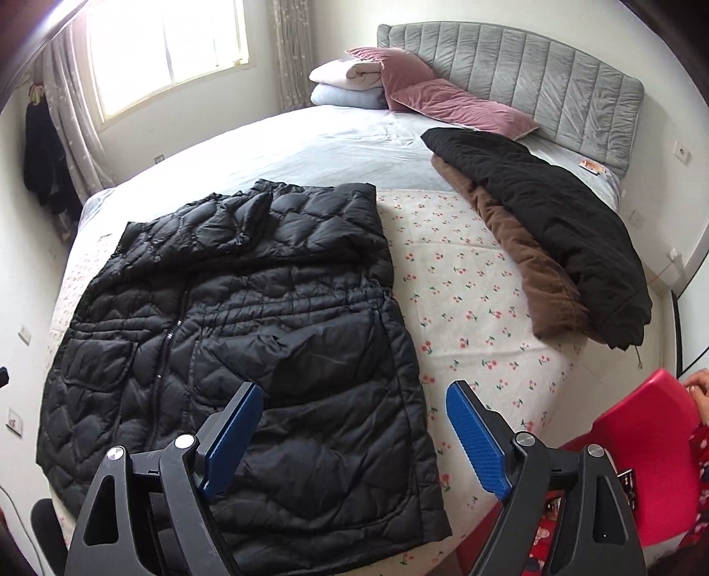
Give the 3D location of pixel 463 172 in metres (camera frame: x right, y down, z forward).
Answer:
(0.223, -0.282, 0.480)

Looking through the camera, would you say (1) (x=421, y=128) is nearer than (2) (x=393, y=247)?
No

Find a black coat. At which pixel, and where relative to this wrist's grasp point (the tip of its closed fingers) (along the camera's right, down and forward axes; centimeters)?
(554, 222), offset (28.6, -16.2, 17.3)

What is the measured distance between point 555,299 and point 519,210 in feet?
0.526

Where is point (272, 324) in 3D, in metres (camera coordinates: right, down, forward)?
(-0.088, 0.016, 0.285)

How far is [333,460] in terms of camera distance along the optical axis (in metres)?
0.190

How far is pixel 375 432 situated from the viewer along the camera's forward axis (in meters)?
0.203

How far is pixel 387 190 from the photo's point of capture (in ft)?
1.788

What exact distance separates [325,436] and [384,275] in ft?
0.681

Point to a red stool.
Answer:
[643,461]

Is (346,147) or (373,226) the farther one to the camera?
(346,147)

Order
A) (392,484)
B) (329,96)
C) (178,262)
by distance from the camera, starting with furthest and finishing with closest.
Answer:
(329,96) > (178,262) > (392,484)

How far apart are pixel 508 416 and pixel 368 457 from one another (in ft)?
0.498

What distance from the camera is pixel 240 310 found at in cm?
29.9

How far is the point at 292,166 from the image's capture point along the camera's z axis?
0.661 metres

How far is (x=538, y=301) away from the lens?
290 millimetres

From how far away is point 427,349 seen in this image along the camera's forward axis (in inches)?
11.30

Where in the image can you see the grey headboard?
(532, 80)

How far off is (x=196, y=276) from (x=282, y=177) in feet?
1.294

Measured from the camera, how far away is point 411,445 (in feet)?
0.647
